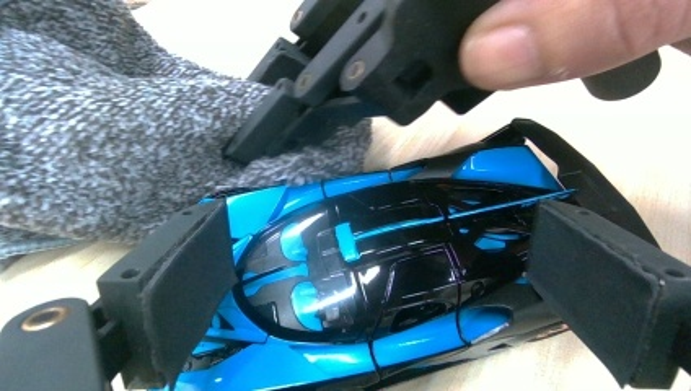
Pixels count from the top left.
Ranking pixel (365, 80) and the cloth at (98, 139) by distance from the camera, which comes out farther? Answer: The cloth at (98, 139) is deeper.
